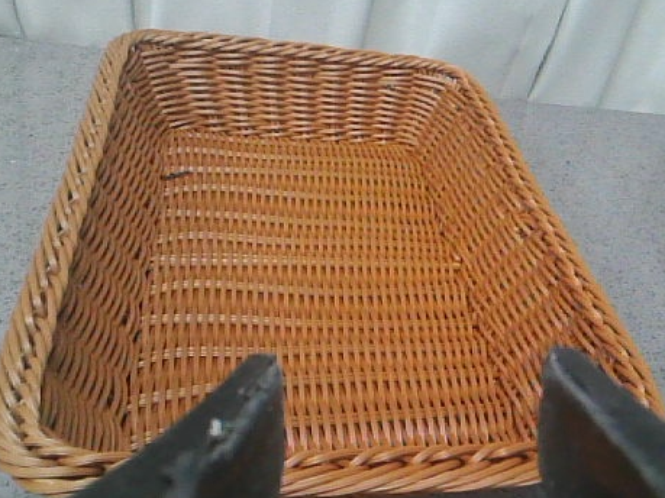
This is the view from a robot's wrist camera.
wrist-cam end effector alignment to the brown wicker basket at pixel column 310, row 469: 3 centimetres to the left; 8 centimetres down.
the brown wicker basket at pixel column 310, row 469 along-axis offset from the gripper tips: 9 centimetres.
